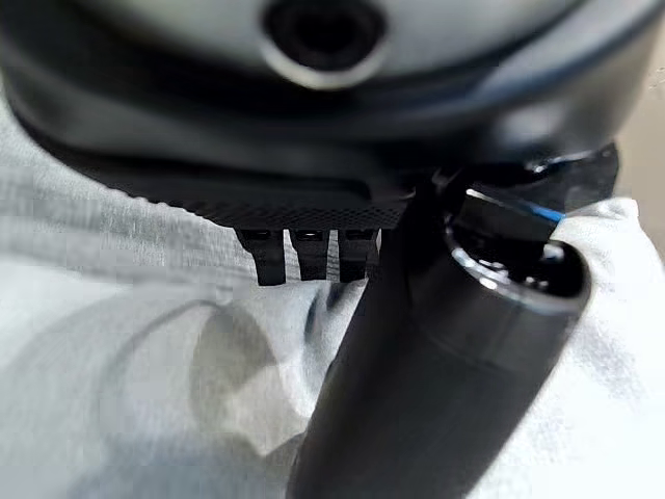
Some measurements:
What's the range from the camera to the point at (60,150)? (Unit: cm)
6.3 cm
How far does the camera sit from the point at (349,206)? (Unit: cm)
7.4 cm
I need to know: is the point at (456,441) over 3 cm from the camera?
yes
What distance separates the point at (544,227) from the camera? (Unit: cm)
6.0 cm
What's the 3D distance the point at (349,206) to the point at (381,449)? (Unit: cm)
5.7 cm
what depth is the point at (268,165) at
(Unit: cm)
6.1 cm
